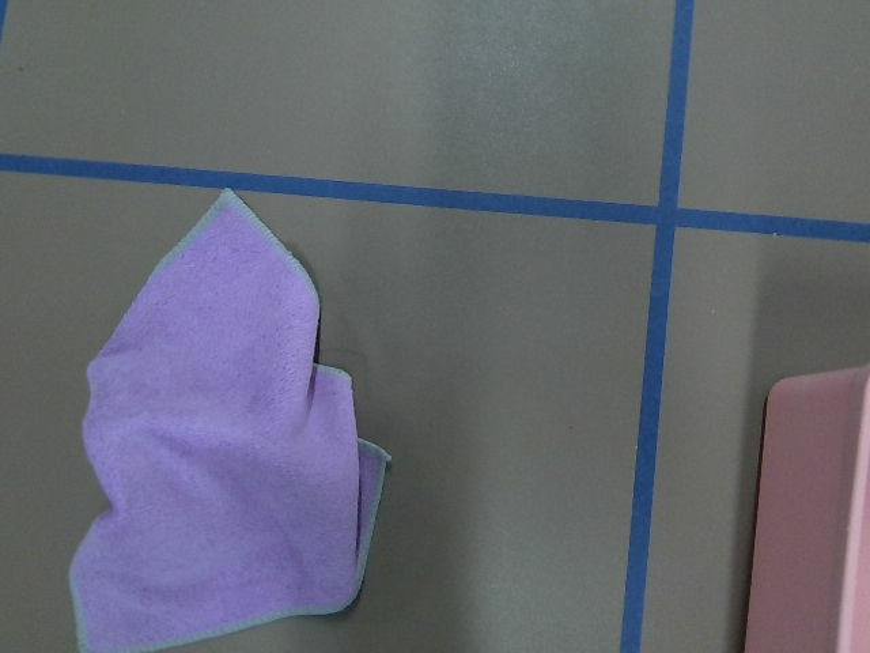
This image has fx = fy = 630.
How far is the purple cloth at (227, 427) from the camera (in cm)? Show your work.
Real size ≈ 13.2 cm
Edge pixels: (85, 415), (356, 438)
Size in the image = √((356 - 85)² + (438 - 415)²) = 272 px
Depth = focal length · real size / size in the image = 630 · 13.2 / 272 = 30.6 cm
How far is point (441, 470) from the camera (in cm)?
34.0
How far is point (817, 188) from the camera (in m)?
0.335
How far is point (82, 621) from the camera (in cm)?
34.3
